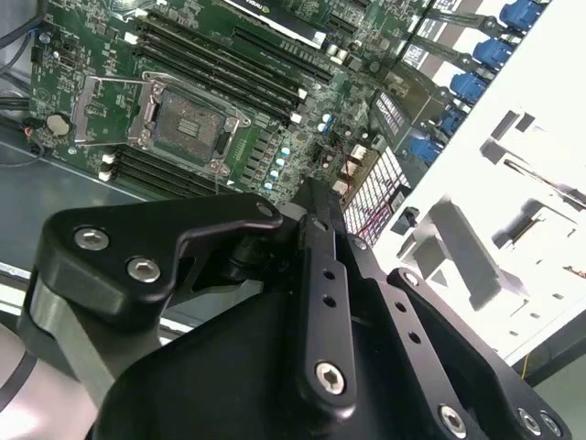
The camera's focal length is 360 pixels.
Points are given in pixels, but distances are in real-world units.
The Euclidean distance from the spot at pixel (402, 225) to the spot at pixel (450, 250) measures 171 mm.
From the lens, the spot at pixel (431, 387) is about 71 mm away.
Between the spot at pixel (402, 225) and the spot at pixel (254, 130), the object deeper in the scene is the spot at pixel (254, 130).
